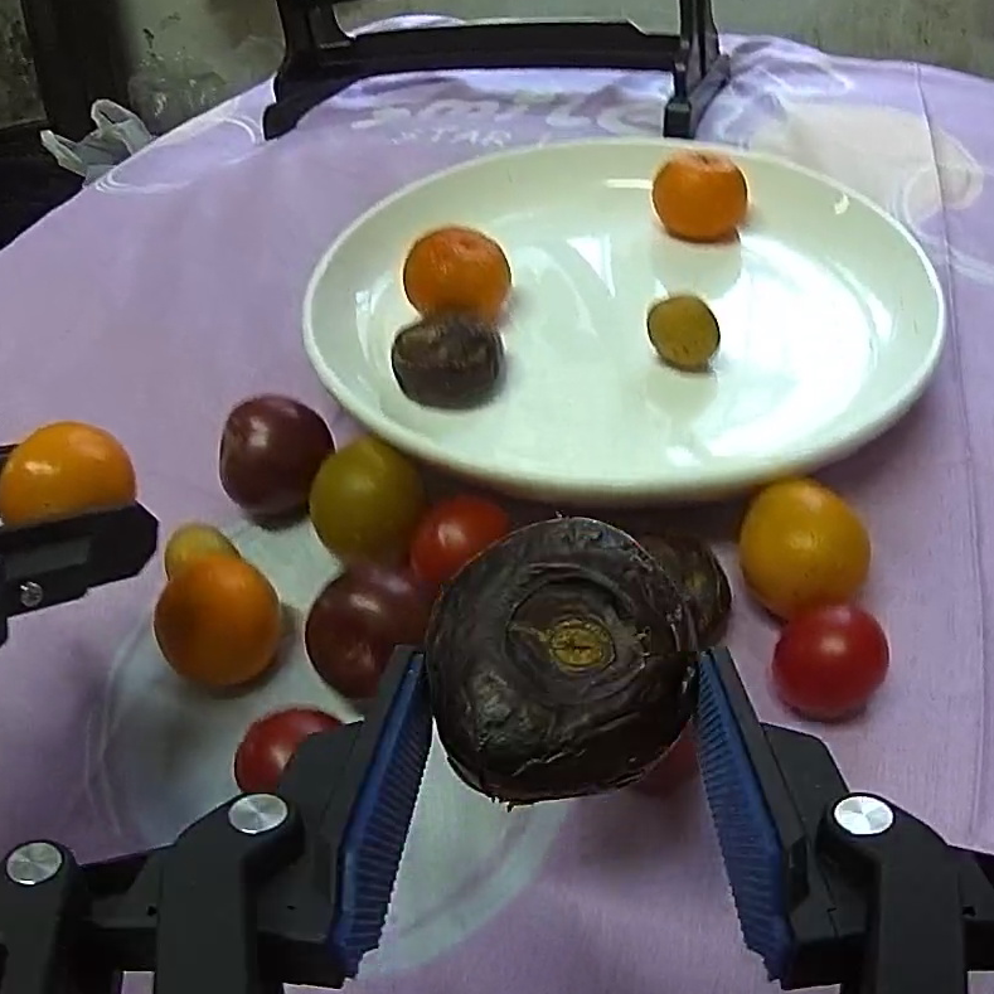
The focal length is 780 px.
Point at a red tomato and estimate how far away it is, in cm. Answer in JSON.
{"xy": [828, 662], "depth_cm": 18.0}
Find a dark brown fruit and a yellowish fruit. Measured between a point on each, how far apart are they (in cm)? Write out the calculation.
Dark brown fruit: at (562, 650), depth ≈ 11.4 cm
Yellowish fruit: at (808, 548), depth ≈ 19.8 cm
Gap in the image plane ≈ 6.5 cm
Depth gap = 19.8 - 11.4 = 8.4 cm
Straight-line distance = √(gap in the image plane² + depth gap²) = √(6.5² + 8.4²) = 10.6 cm
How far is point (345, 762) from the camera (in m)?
0.087
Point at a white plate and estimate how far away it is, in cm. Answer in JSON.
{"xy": [828, 304], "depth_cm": 31.5}
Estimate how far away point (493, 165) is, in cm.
38.1
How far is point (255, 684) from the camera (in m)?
0.212
